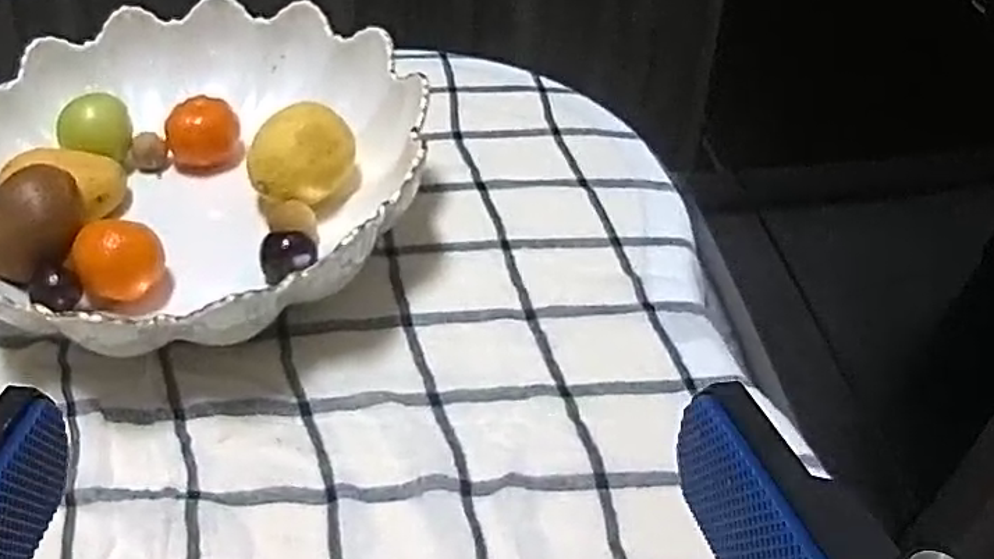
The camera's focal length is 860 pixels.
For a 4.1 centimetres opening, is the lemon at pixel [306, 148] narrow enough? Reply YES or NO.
NO.

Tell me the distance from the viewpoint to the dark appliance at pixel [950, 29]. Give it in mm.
525 millimetres.

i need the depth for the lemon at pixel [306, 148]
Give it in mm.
456 millimetres.

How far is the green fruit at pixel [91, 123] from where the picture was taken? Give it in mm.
495 millimetres.

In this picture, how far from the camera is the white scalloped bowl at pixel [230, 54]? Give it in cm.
56.6 centimetres.

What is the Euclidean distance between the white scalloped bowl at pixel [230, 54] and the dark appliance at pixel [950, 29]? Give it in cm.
52.2 centimetres.

